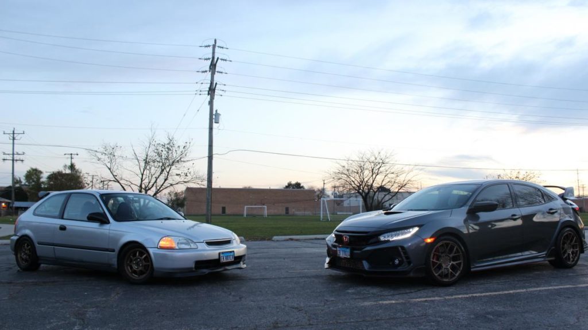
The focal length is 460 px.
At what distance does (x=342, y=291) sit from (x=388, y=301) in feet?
2.62

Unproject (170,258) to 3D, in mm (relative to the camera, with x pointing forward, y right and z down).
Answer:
(6449, -1727, 1307)

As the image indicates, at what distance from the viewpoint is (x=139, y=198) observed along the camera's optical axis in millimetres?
7965

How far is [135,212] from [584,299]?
647 centimetres

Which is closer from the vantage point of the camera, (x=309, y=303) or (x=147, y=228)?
(x=309, y=303)

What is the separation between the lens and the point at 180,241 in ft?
21.7

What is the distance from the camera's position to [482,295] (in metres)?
5.80

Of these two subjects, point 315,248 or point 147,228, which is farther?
point 315,248

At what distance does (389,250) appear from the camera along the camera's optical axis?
243 inches

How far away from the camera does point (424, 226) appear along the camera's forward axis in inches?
248

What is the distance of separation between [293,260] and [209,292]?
144 inches

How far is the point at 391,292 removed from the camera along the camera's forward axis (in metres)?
6.04

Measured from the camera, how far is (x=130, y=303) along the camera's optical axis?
18.3 ft

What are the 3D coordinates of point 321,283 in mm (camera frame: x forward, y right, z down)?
(6816, 411, 1745)

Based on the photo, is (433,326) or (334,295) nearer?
(433,326)

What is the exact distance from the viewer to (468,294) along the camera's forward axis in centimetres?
586

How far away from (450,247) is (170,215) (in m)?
4.63

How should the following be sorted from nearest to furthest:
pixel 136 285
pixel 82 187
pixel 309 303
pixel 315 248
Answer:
pixel 309 303, pixel 136 285, pixel 315 248, pixel 82 187

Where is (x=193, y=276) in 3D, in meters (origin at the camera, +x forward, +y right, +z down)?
(7.03, -1.53, 1.70)

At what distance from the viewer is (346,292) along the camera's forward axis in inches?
241

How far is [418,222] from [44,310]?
477cm

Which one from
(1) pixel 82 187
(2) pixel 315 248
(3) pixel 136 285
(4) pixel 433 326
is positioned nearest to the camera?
(4) pixel 433 326

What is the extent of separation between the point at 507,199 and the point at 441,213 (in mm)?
1556
